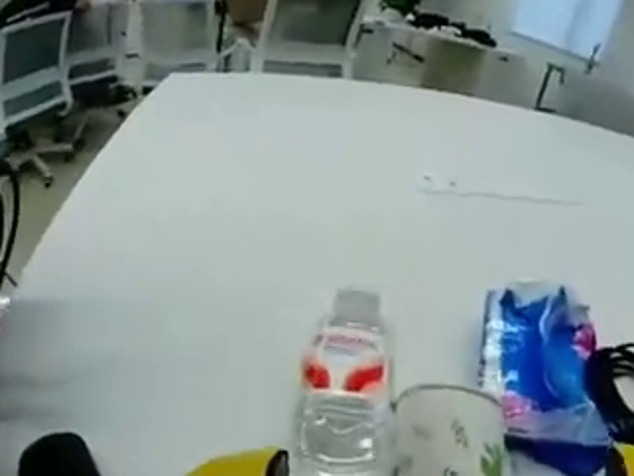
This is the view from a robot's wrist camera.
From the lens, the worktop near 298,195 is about 47.9 cm away.
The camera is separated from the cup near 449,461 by 16.1 cm.
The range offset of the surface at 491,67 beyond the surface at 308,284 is 260.7 cm.
